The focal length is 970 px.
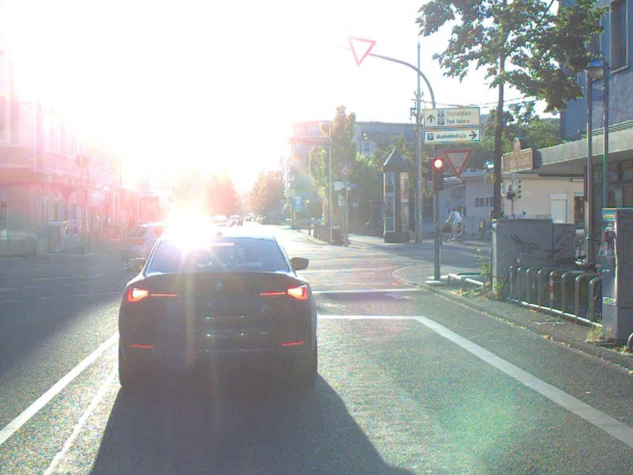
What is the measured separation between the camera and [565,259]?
18544 millimetres

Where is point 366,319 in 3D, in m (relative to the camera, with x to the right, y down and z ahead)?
(0.81, 1.24, 15.54)

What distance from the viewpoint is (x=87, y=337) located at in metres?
13.3

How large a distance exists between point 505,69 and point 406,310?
18.3 ft

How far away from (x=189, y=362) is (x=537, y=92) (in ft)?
42.9

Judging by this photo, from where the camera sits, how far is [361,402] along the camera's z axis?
8.42 m

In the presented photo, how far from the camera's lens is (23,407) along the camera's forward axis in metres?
8.28

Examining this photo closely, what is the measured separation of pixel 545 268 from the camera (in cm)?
1611

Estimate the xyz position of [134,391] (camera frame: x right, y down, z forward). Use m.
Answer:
(-1.65, 1.33, 8.87)

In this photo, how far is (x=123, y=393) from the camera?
28.6ft

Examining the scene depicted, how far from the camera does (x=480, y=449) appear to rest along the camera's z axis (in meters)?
6.61

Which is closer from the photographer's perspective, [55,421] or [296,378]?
[55,421]

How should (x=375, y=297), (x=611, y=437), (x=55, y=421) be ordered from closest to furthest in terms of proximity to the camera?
(x=611, y=437)
(x=55, y=421)
(x=375, y=297)

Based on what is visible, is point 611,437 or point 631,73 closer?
point 611,437

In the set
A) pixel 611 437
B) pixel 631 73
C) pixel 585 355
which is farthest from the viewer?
pixel 631 73

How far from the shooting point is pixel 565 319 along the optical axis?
14.7 metres

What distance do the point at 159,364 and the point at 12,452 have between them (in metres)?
2.15

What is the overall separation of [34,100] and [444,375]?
39595 mm

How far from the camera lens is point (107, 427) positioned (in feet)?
23.9

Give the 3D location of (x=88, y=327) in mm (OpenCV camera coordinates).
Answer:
(-3403, 1283, 14590)

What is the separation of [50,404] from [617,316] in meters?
7.39

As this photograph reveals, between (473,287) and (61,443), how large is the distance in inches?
642

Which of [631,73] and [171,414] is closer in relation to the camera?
[171,414]
